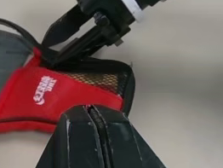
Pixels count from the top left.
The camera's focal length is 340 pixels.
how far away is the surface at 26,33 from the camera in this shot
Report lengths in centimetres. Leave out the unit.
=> 40.5
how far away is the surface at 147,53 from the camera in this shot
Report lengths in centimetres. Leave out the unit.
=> 40.1
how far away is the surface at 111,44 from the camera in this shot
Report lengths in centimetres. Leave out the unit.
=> 35.4
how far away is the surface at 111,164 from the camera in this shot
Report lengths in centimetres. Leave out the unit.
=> 6.8
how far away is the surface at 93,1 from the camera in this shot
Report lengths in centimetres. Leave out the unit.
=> 33.4
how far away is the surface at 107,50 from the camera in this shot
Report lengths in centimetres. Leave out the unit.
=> 40.3
